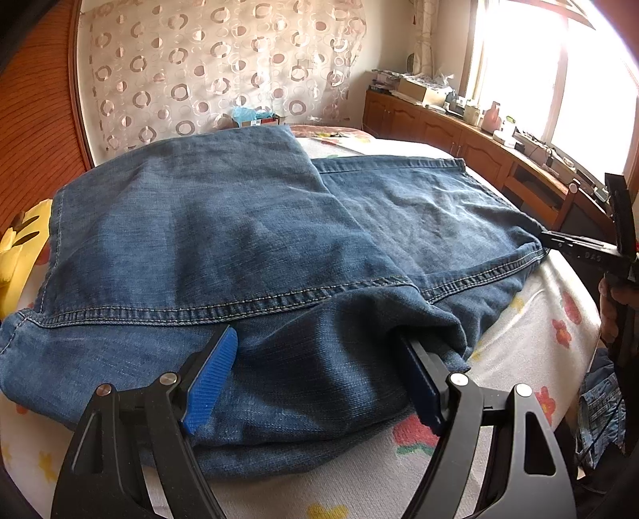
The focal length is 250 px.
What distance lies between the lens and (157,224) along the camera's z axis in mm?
139

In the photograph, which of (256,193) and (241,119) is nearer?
(256,193)

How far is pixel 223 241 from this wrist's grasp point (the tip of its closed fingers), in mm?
74

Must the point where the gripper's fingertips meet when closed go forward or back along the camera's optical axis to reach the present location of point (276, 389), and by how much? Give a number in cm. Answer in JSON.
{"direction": "back", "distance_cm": 3.5}

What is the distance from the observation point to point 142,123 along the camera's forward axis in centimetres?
135.6

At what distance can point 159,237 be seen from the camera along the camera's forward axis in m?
0.134

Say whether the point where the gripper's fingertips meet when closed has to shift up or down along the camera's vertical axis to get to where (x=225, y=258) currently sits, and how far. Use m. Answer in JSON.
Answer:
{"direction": "up", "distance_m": 0.040}

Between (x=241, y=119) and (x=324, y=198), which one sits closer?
(x=324, y=198)

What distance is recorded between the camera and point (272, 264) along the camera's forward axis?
0.135 meters

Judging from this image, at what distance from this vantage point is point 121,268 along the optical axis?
11.2cm

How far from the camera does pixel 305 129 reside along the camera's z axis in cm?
131.3

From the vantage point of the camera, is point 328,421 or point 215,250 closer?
point 328,421

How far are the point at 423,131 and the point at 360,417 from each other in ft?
6.027

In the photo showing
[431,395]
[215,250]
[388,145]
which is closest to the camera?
[431,395]

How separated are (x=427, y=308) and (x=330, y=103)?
2218mm

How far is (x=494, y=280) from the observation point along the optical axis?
156 mm

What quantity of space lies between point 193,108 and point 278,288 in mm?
2048

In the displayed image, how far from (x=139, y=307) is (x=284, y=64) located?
2.124m

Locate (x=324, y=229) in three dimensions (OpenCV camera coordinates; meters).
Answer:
(0.007, -0.024, 0.156)

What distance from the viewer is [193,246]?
0.136 metres

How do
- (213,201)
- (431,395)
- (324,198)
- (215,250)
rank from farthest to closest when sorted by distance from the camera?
(324,198) → (213,201) → (215,250) → (431,395)

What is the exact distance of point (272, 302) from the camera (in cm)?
12.3

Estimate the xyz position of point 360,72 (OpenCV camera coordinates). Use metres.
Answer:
(0.412, -1.720, 1.646)

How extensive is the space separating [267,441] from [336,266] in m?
0.096

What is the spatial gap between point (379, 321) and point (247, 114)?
6.555ft

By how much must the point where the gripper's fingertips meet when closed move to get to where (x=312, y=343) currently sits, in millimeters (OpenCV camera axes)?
(0, -4, -34)

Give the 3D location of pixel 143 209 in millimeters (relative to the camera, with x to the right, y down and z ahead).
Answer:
(-119, -40, 139)
